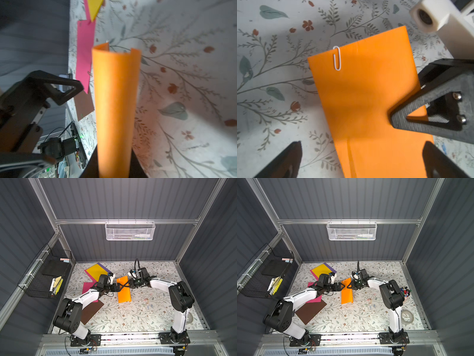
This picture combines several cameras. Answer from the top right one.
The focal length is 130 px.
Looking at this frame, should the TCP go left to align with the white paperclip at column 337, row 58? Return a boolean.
true
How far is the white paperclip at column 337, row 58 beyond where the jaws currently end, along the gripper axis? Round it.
The white paperclip at column 337, row 58 is 0.06 m ahead.
